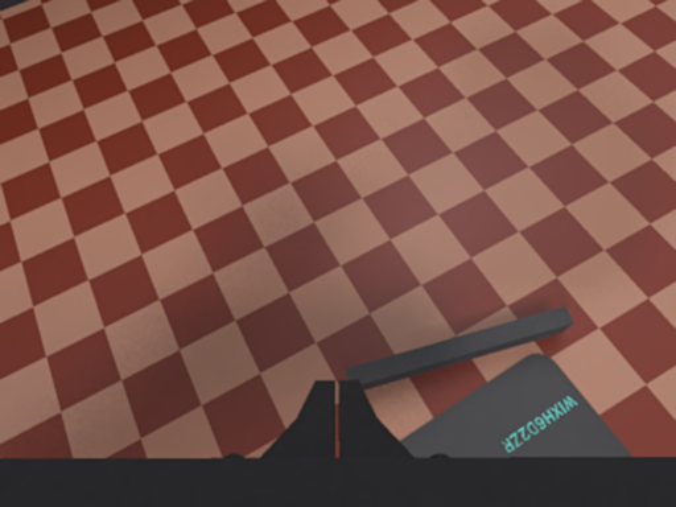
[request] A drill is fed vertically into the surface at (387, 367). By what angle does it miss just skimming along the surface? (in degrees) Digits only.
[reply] 89
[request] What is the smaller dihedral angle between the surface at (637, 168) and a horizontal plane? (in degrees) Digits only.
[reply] 0
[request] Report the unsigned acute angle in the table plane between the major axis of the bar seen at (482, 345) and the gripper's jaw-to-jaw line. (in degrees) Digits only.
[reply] 15
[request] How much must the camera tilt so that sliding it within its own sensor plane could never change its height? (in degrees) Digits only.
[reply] 26
